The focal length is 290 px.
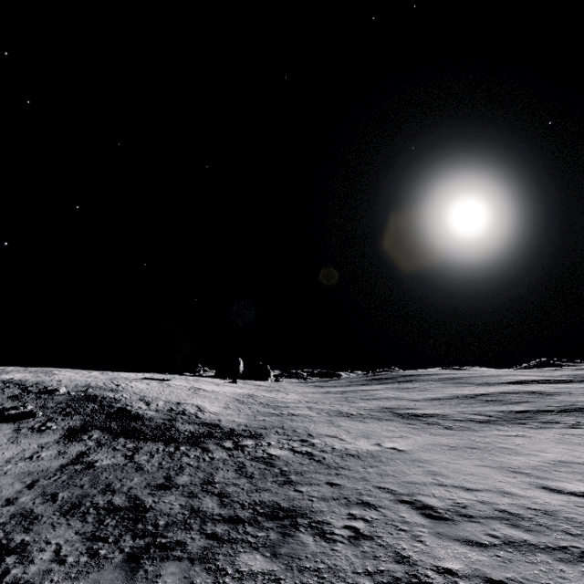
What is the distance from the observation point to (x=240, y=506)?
401 inches

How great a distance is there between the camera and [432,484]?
35.2 ft

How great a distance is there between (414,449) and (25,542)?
645 inches

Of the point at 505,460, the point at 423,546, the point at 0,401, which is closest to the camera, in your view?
the point at 423,546

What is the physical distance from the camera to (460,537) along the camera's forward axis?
7.10m

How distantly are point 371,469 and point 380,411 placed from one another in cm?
1786

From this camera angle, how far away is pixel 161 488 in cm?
1268

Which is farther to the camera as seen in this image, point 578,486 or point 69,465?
point 69,465

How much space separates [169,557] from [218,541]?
4.12ft

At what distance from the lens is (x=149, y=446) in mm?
19578

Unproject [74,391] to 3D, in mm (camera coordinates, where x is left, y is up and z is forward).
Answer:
(25713, -11698, 34500)

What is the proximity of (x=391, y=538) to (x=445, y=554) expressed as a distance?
1.29 metres

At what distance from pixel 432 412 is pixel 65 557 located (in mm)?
27795

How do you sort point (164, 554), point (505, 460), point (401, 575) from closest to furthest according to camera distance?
1. point (401, 575)
2. point (164, 554)
3. point (505, 460)

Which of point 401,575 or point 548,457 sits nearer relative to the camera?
point 401,575

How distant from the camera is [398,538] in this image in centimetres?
730

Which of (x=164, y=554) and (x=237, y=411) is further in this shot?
(x=237, y=411)

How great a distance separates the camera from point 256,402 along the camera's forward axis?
3831 centimetres

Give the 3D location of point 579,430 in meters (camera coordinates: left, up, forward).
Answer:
(-17.64, -8.47, 17.89)

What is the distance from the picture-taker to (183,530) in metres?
8.93

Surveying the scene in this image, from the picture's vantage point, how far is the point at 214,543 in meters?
7.98

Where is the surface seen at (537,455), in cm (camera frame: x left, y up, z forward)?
(-1128, -751, 1339)

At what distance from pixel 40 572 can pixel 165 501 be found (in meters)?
4.18
